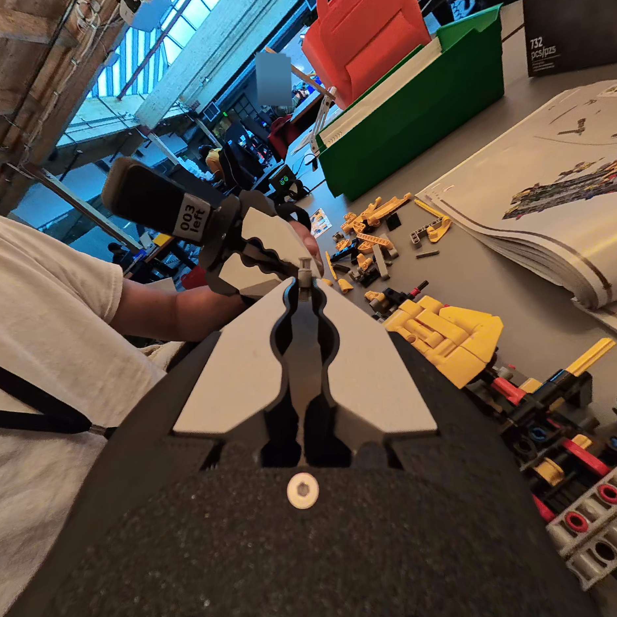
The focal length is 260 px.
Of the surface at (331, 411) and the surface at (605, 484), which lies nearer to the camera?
surface at (331, 411)
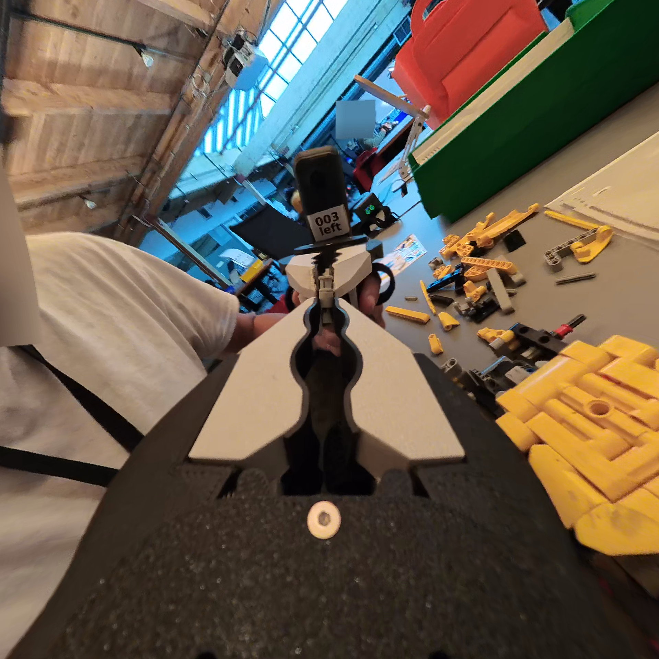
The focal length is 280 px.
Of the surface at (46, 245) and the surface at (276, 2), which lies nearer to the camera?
surface at (46, 245)
